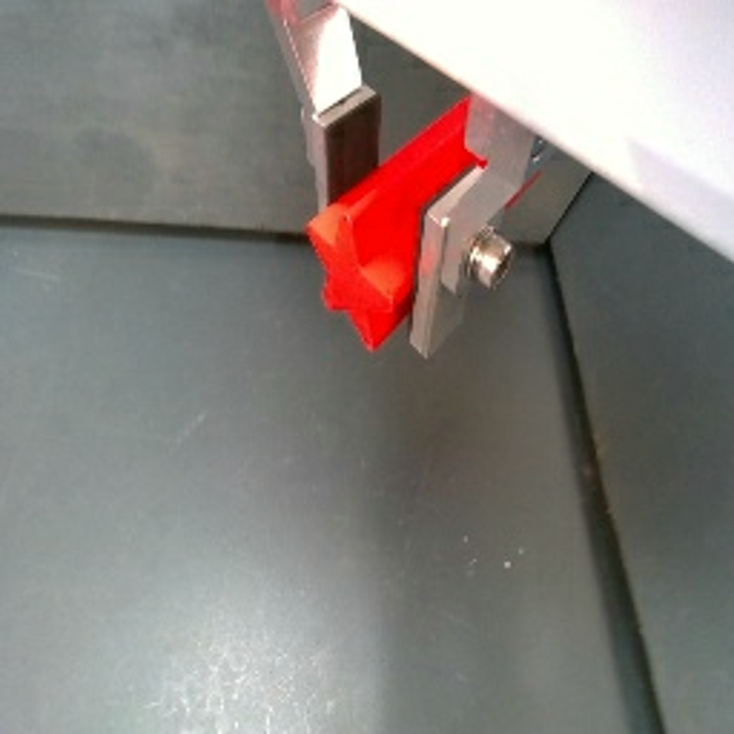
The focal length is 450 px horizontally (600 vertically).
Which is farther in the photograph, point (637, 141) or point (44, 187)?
point (44, 187)

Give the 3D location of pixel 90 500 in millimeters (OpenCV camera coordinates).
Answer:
(-111, 40, 184)

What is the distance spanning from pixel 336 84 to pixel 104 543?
155 mm

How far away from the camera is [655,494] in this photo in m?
0.17

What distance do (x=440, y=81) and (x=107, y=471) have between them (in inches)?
8.35

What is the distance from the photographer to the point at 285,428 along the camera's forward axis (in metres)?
0.20

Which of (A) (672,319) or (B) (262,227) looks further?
(B) (262,227)

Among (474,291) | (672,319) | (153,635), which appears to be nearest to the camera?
(153,635)

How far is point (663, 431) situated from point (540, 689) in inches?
3.40

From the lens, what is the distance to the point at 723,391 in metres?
0.16

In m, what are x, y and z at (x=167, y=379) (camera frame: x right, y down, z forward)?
(-0.090, 0.003, 0.212)

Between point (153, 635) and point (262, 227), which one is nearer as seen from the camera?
point (153, 635)

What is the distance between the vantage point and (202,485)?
18.8 centimetres

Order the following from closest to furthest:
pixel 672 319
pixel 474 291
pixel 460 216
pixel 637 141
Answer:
1. pixel 637 141
2. pixel 460 216
3. pixel 672 319
4. pixel 474 291

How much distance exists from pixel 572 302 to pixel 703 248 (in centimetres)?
5.4

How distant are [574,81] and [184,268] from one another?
0.719 ft

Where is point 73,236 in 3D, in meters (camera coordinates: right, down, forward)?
(-0.164, -0.058, 0.256)

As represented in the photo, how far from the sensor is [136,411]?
0.668 feet

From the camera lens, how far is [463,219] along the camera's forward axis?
0.358 feet

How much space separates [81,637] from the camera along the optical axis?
0.16 m

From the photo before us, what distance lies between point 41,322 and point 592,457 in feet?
0.89

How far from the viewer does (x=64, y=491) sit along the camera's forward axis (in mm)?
186

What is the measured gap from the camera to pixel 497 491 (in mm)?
189
